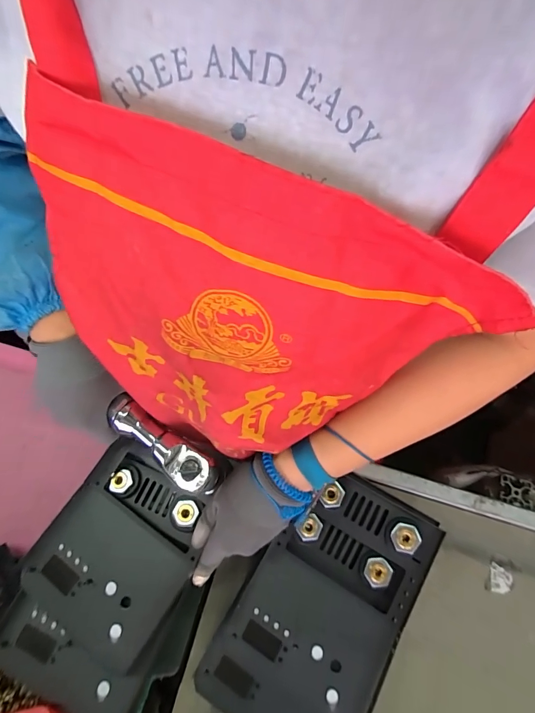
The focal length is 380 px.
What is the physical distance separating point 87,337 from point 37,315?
2.90 inches

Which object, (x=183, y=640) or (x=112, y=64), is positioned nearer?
(x=112, y=64)

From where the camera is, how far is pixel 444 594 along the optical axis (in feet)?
1.418

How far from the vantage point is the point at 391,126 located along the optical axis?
15.2 cm

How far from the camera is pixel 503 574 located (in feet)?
1.438

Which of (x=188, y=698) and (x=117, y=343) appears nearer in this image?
(x=117, y=343)

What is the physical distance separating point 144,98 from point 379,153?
0.361 feet

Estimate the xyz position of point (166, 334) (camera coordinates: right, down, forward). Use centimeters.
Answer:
(-6.0, -1.3, 22.3)

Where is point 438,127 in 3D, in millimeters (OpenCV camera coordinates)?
(66, -88, 144)

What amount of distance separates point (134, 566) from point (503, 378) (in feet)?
1.244

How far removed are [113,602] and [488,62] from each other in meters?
0.469

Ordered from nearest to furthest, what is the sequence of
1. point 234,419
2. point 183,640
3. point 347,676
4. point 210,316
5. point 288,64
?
1. point 288,64
2. point 210,316
3. point 234,419
4. point 347,676
5. point 183,640

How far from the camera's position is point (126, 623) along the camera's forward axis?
1.161 ft

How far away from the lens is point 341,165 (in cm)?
16.4

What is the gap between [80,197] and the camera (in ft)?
0.655

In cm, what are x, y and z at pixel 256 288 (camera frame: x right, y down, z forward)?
(-0.6, -3.5, 19.2)

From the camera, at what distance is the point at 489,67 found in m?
0.128

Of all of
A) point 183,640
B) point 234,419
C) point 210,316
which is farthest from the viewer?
point 183,640

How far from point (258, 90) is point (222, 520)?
31.8 cm

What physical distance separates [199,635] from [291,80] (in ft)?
1.657

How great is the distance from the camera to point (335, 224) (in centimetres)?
16.3

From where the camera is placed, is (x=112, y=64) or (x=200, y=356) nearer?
(x=112, y=64)

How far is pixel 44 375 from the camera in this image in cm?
35.7
